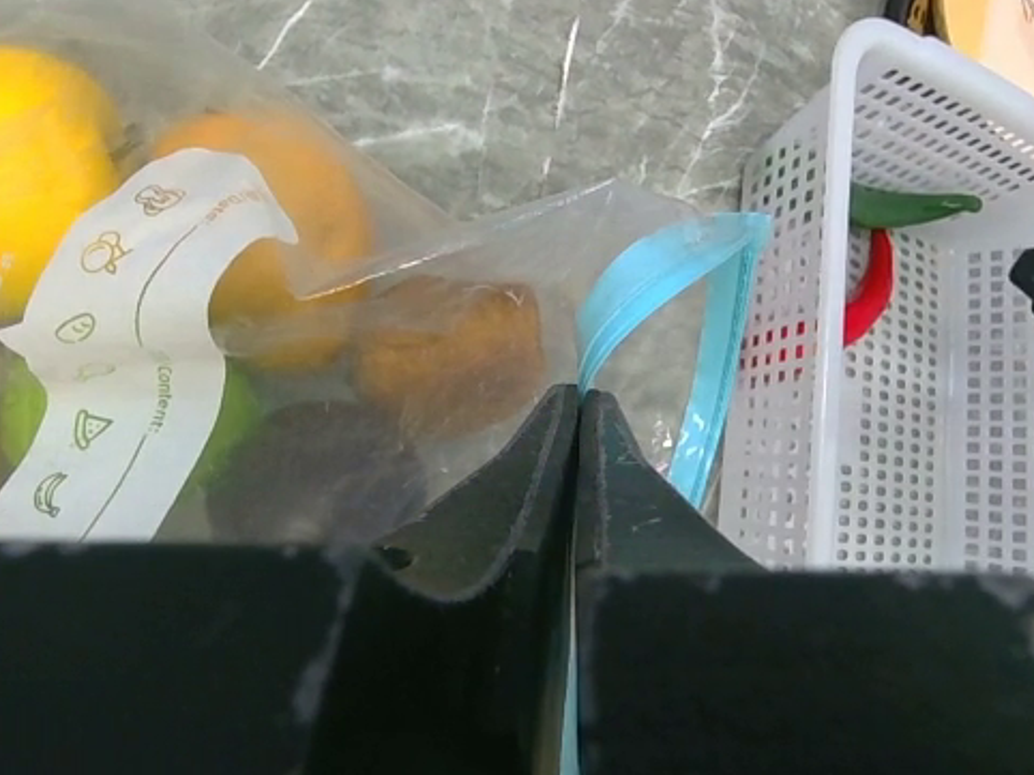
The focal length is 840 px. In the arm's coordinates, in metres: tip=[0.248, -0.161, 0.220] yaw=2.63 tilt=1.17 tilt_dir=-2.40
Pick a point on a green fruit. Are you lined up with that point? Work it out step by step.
Green fruit: at (22, 400)
Going straight down, the gripper lands at: (278, 431)
Offset right in the image ≈ -0.079 m
Offset up in the image ≈ 0.005 m
Image right, in the arm's axes = (cos(yaw), sin(yaw)) = (cos(2.63), sin(2.63)) = (-0.872, 0.490)
Image up, in the arm's axes = (-sin(yaw), cos(yaw)) = (-0.490, -0.872)
Move = offset right × image right + offset up × image up = -0.079 × (-0.872, 0.490) + 0.005 × (-0.490, -0.872) = (0.066, -0.043) m
New position = tip + move = (0.248, -0.161) + (0.066, -0.043) = (0.314, -0.204) m
Length of the move = √(0.066² + (-0.043)²) = 0.079 m
Lined up (within 0.02 m)? 0.079 ≥ 0.02, so no
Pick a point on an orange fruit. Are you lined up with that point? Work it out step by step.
Orange fruit: at (26, 129)
Going straight down, the gripper lands at: (278, 431)
Offset right in the image ≈ -0.087 m
Offset up in the image ≈ 0.083 m
Image right, in the arm's axes = (cos(yaw), sin(yaw)) = (cos(2.63), sin(2.63)) = (-0.872, 0.490)
Image up, in the arm's axes = (-sin(yaw), cos(yaw)) = (-0.490, -0.872)
Move = offset right × image right + offset up × image up = -0.087 × (-0.872, 0.490) + 0.083 × (-0.490, -0.872) = (0.035, -0.115) m
New position = tip + move = (0.248, -0.161) + (0.035, -0.115) = (0.283, -0.276) m
Length of the move = √(0.035² + (-0.115)²) = 0.120 m
Lined up (within 0.02 m)? 0.120 ≥ 0.02, so no
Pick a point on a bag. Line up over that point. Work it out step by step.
Bag: at (222, 333)
Going straight down, the gripper lands at: (278, 431)
Offset right in the image ≈ -0.027 m
Offset up in the image ≈ 0.030 m
Image right, in the arm's axes = (cos(yaw), sin(yaw)) = (cos(2.63), sin(2.63)) = (-0.872, 0.490)
Image up, in the arm's axes = (-sin(yaw), cos(yaw)) = (-0.490, -0.872)
Move = offset right × image right + offset up × image up = -0.027 × (-0.872, 0.490) + 0.030 × (-0.490, -0.872) = (0.009, -0.039) m
New position = tip + move = (0.248, -0.161) + (0.009, -0.039) = (0.257, -0.200) m
Length of the move = √(0.009² + (-0.039)²) = 0.040 m
Already lined up (within 0.02 m)? 0.040 ≥ 0.02, so no
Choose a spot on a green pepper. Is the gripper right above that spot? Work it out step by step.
Green pepper: at (874, 207)
Going straight down, the gripper lands at: (278, 431)
Offset right in the image ≈ 0.313 m
Offset up in the image ≈ 0.140 m
Image right, in the arm's axes = (cos(yaw), sin(yaw)) = (cos(2.63), sin(2.63)) = (-0.872, 0.490)
Image up, in the arm's axes = (-sin(yaw), cos(yaw)) = (-0.490, -0.872)
Move = offset right × image right + offset up × image up = 0.313 × (-0.872, 0.490) + 0.140 × (-0.490, -0.872) = (-0.342, 0.031) m
New position = tip + move = (0.248, -0.161) + (-0.342, 0.031) = (-0.094, -0.130) m
Length of the move = √((-0.342)² + 0.031²) = 0.343 m
Lined up (within 0.02 m)? 0.343 ≥ 0.02, so no
